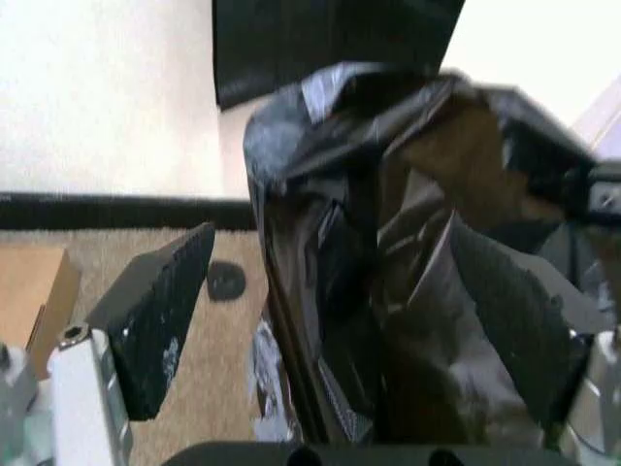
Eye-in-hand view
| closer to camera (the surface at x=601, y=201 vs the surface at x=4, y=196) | The surface at x=601, y=201. |
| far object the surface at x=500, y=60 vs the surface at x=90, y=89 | The surface at x=500, y=60. |
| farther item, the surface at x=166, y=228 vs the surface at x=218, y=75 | The surface at x=166, y=228. |
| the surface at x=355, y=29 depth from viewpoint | 39.6 cm. |
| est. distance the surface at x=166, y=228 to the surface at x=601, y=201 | 53.5 cm. |
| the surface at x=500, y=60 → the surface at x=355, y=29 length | 26.9 cm. |
